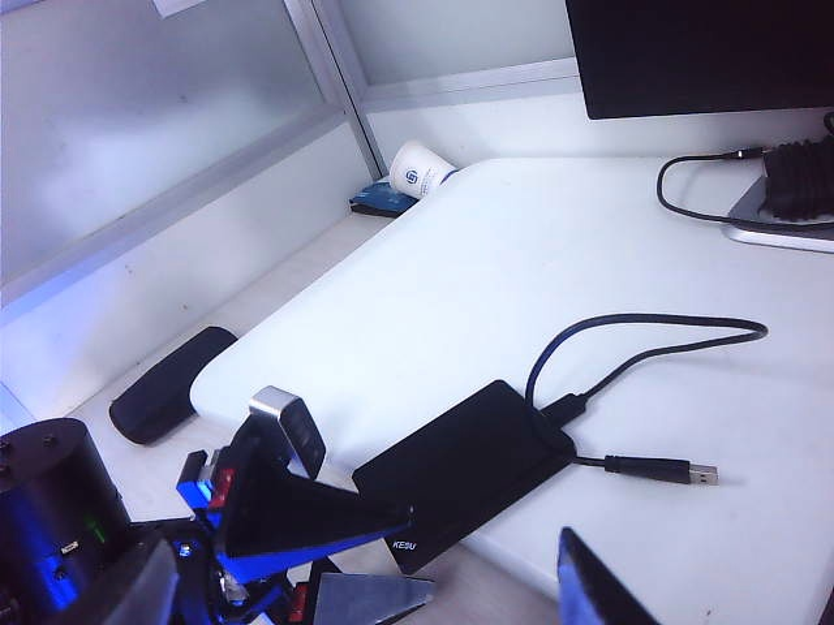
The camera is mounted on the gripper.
**Estimate how much forward motion is left before the fingertips draw level with the portable hard drive at column 469, row 470.
Options: 11.0 centimetres | 18.2 centimetres | 30.1 centimetres | 49.7 centimetres**
18.2 centimetres

**Looking at the image, is the portable hard drive at column 469, row 470 situated on the gripper's left or right?
Options: right | left**
right

